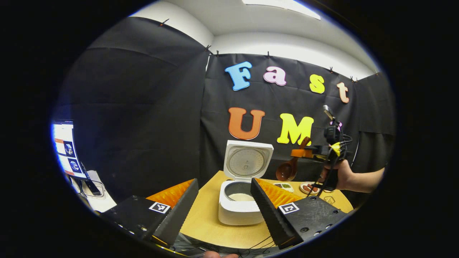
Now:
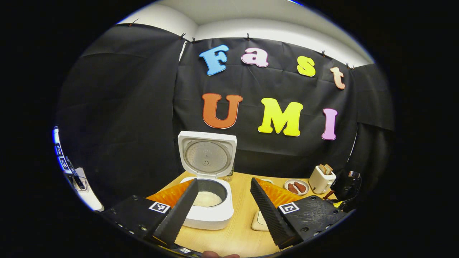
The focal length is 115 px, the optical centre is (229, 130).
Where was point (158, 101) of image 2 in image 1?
[187, 111]
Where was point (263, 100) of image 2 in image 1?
[281, 115]
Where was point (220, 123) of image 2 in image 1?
[245, 134]
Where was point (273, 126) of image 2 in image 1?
[289, 137]
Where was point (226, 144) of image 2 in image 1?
[265, 151]
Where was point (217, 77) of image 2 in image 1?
[242, 93]
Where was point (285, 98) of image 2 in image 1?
[299, 113]
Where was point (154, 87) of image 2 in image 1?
[184, 97]
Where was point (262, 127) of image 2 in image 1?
[280, 138]
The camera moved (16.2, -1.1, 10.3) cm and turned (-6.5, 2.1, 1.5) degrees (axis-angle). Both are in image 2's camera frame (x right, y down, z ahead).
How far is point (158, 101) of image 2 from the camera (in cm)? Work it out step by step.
In image 1: (187, 111)
Lens distortion: too large to triangulate
Estimated depth: about 70.9 cm
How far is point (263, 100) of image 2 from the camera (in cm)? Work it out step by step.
In image 1: (281, 115)
Lens distortion: too large to triangulate
Estimated depth: about 77.7 cm
